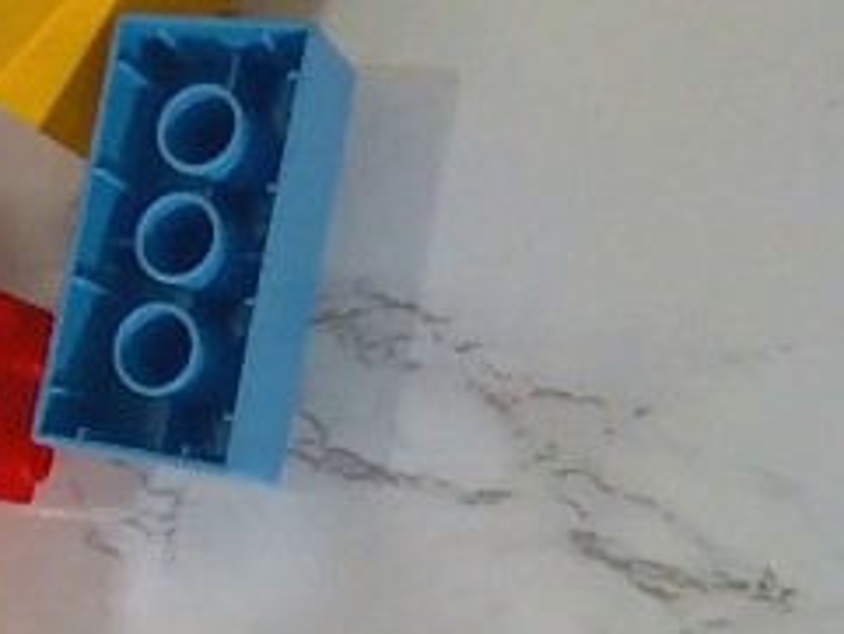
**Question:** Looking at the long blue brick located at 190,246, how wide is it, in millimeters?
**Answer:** Roughly 36 millimeters.

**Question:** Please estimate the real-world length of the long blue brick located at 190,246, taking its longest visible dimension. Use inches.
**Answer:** I make the long blue brick located at 190,246 about 2.5 inches.

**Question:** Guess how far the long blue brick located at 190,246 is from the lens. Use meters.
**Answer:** About 0.200 meters.

